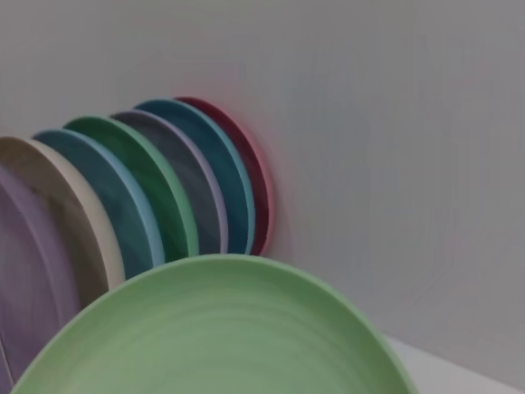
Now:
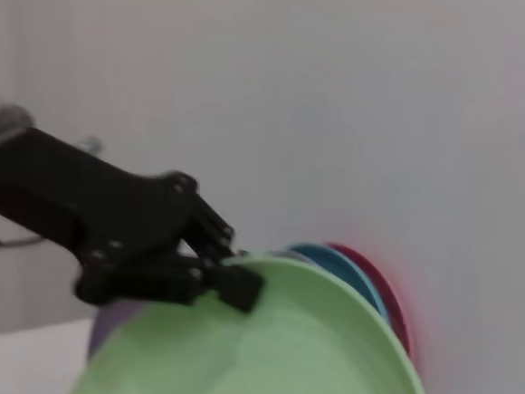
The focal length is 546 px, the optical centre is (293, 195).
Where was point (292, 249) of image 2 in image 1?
[139, 107]
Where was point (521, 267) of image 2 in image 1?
[360, 95]
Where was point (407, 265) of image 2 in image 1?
[259, 110]
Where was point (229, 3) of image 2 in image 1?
out of view
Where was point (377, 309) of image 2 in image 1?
[231, 156]
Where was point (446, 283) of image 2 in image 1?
[296, 122]
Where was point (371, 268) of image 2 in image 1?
[224, 118]
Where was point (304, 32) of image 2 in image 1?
out of view
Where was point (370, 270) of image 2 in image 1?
[223, 120]
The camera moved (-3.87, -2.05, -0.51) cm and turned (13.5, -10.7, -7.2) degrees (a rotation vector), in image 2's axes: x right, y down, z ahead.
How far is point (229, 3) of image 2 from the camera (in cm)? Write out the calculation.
Same point in image 1: out of view, so can't triangulate
Depth by eye: about 62.2 cm
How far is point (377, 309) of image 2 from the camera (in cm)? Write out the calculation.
Same point in image 1: (231, 156)
Lens distortion: small
Corrected for the turn = (231, 156) rotated by (-13.5, 10.7, 7.2) degrees = (331, 284)
Shift in x = 331 - 377 = -46 px
Pixels from centre = 331 - 293 = 38 px
Depth = (focal length * move right - pixels from centre * move ahead) / shift = (546 * (-3.87) - 38 * (-0.51)) / (-46) = (-2113.02 - (-19.38)) / (-46) = -2093.64 / (-46) = 45.5 cm
